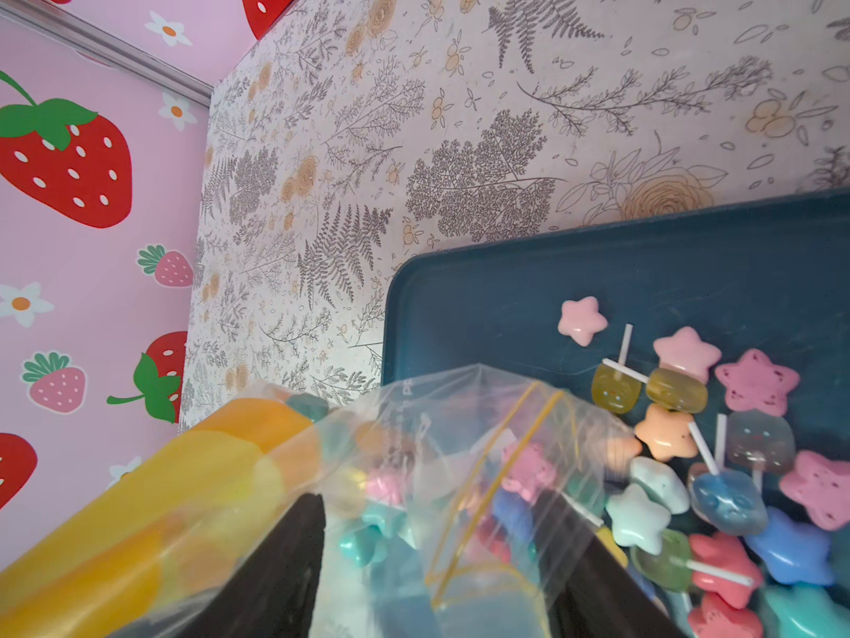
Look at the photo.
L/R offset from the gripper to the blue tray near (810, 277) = right 0.150 m
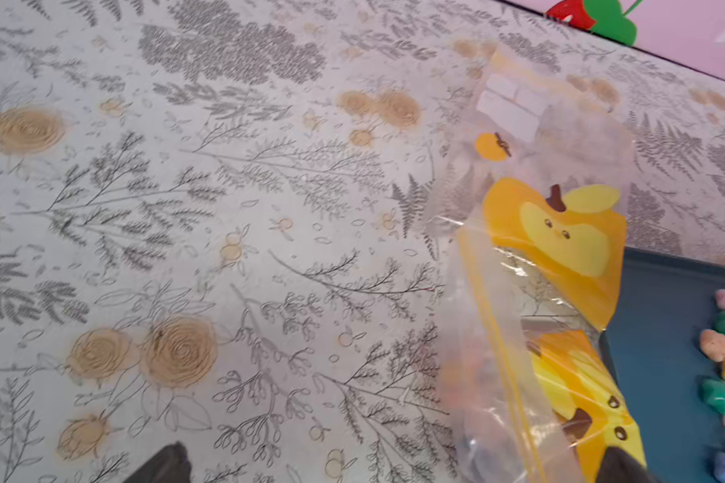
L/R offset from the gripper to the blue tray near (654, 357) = right 0.195 m
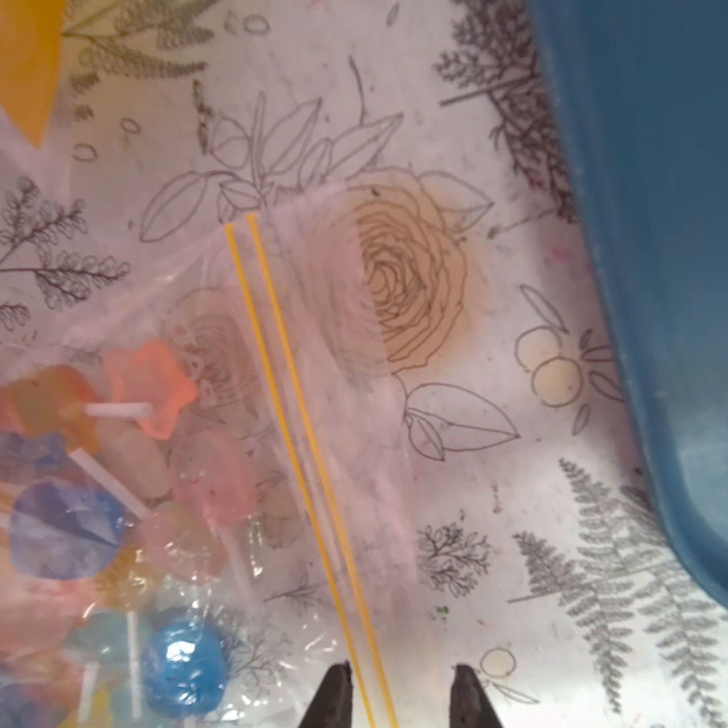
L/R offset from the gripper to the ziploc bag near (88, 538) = left 0.080 m
